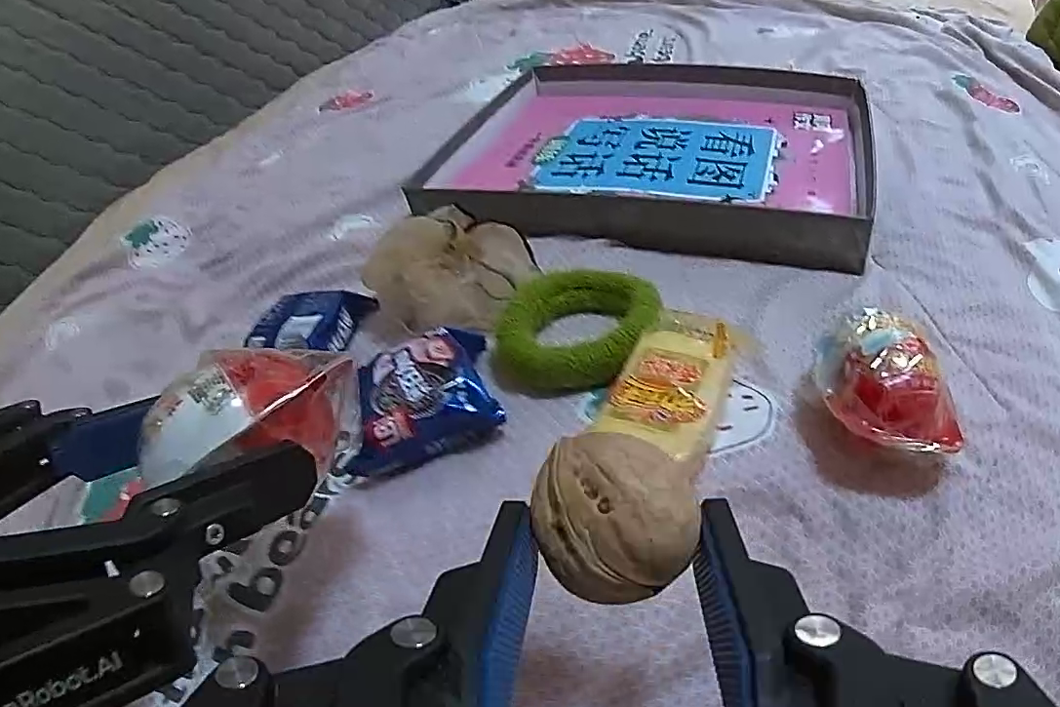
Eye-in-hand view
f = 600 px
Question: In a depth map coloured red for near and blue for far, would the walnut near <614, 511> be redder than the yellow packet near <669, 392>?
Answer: Yes.

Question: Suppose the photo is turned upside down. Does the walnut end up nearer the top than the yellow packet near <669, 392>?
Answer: Yes.

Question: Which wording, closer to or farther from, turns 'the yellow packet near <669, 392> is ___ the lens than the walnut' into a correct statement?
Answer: Farther from.

